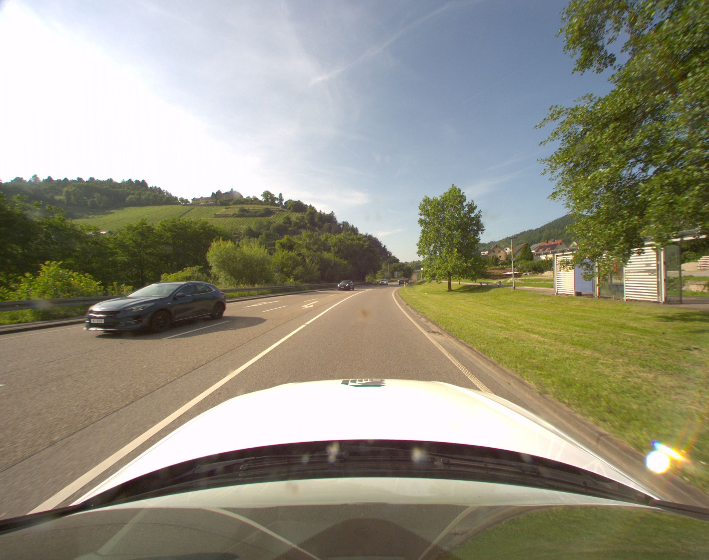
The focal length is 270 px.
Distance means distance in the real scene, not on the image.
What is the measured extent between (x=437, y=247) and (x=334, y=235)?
3983 centimetres

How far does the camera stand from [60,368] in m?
4.60

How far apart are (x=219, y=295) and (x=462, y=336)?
29.8 ft

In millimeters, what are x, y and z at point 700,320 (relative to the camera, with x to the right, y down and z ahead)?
(10198, 1229, 7944)

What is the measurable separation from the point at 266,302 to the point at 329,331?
1106 cm

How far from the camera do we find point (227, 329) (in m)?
8.19

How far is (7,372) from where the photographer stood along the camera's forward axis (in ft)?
14.3

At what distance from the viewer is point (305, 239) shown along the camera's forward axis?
198ft

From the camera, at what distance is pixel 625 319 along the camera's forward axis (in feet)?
29.5

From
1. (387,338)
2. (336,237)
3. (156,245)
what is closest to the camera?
(387,338)

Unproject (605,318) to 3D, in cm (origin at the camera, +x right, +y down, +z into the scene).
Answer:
(868, 141, 938)

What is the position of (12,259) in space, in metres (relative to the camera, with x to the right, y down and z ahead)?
(-29.71, -1.63, 22.71)

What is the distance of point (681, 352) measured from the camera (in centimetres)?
524

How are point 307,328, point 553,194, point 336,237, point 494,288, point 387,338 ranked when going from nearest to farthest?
point 553,194 → point 387,338 → point 307,328 → point 494,288 → point 336,237

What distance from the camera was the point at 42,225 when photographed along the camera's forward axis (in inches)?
1106

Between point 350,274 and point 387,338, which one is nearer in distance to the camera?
point 387,338

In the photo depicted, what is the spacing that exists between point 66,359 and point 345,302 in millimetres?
13493

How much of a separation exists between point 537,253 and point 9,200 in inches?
1972

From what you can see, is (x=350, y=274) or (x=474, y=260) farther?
(x=350, y=274)

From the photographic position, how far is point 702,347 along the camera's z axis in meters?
5.52

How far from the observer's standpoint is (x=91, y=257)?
1215 inches

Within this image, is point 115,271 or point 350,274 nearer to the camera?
point 115,271

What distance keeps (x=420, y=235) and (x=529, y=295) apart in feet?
49.7
